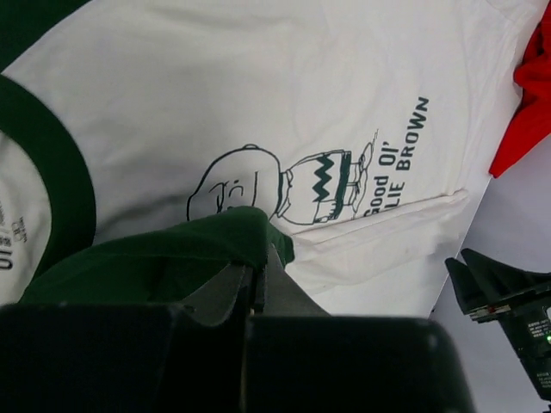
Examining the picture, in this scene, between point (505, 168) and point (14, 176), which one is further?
point (505, 168)

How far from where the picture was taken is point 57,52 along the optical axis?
0.587ft

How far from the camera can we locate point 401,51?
13.41 inches

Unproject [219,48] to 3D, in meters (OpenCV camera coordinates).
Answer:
(-0.038, -0.110, 0.230)

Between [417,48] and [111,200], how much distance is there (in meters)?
0.34

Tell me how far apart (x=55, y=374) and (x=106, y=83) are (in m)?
0.21

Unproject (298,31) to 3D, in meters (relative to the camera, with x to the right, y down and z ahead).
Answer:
(0.019, -0.139, 0.262)

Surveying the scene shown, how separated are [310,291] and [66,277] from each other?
270 millimetres

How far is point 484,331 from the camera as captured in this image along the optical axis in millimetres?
698

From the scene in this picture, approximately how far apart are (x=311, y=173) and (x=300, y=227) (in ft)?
0.19

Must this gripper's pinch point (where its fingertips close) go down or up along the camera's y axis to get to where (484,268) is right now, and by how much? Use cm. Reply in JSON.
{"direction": "down", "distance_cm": 6.6}

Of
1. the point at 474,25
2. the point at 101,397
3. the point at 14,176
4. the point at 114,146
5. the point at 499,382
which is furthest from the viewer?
the point at 499,382

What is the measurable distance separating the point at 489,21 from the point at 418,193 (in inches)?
9.03

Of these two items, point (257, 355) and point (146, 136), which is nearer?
point (257, 355)

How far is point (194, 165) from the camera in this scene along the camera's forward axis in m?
0.25

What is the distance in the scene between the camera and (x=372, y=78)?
33.0 centimetres

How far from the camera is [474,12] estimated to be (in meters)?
0.39

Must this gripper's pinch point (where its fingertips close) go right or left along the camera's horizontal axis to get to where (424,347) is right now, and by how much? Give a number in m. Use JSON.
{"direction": "right", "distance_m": 0.020}

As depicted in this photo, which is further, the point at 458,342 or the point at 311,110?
the point at 458,342

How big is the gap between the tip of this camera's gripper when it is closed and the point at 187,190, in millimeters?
126

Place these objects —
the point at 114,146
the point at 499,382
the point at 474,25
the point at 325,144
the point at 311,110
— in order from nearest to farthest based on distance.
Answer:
the point at 114,146 → the point at 311,110 → the point at 325,144 → the point at 474,25 → the point at 499,382

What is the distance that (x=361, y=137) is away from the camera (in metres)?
0.35

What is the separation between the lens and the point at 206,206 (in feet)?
0.89

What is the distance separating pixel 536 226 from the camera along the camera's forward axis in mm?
627

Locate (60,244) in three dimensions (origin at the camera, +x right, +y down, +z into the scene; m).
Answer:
(-0.137, 0.023, 0.214)

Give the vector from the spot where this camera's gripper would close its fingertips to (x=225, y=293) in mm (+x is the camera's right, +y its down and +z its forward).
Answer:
(-7, 4, -62)
